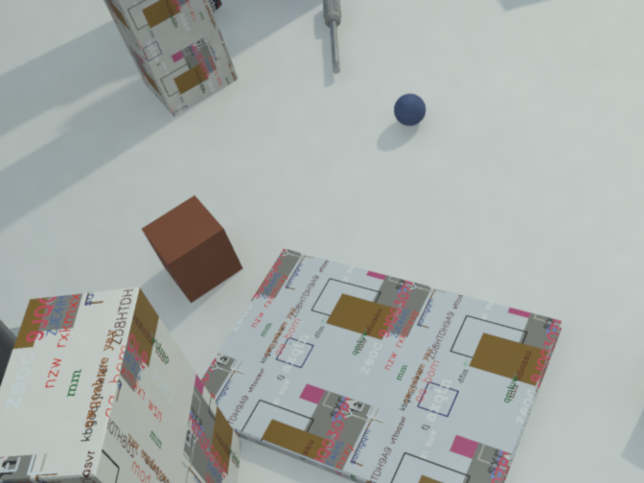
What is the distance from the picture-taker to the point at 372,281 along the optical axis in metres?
0.572

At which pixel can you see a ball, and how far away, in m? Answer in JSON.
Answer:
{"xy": [409, 109], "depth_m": 0.660}

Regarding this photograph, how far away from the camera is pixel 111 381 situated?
36.4 cm

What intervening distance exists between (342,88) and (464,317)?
0.282m

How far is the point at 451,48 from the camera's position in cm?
73.4

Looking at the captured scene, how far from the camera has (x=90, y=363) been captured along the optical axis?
0.373 metres

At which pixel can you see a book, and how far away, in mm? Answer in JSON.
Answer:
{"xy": [384, 381], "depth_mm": 518}

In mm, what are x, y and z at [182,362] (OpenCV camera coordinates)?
(-76, 66, 441)

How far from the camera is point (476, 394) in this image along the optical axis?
498 millimetres

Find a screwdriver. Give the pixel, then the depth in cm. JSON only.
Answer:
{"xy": [333, 22], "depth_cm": 78.1}

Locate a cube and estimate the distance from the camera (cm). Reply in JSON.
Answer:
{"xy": [193, 248], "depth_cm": 57.9}

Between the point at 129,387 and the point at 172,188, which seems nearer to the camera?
the point at 129,387

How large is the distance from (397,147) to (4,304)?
342 mm

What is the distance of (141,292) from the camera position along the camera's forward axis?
0.399m

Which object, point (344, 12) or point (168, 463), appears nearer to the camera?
point (168, 463)

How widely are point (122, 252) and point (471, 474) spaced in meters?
0.339

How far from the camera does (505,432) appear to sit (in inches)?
18.80

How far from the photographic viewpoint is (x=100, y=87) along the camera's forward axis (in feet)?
2.691

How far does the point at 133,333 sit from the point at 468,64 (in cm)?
44.1

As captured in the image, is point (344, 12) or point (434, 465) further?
point (344, 12)

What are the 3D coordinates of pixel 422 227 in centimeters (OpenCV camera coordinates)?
(7.5, -1.0, 60.6)
